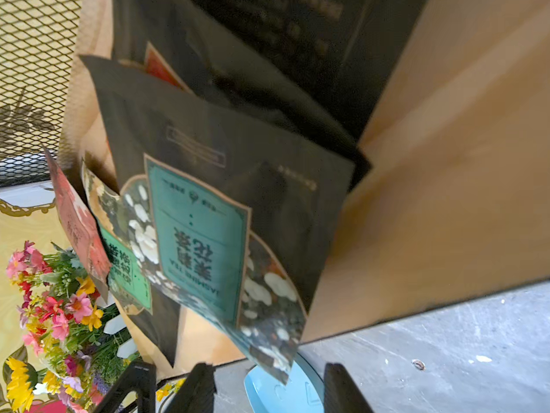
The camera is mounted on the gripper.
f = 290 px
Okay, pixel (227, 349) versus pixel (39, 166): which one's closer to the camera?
pixel (227, 349)

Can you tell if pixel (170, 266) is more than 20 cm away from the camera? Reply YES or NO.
NO

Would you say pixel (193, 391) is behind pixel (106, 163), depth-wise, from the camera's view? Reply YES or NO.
NO

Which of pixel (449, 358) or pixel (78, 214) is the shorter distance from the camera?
pixel (78, 214)

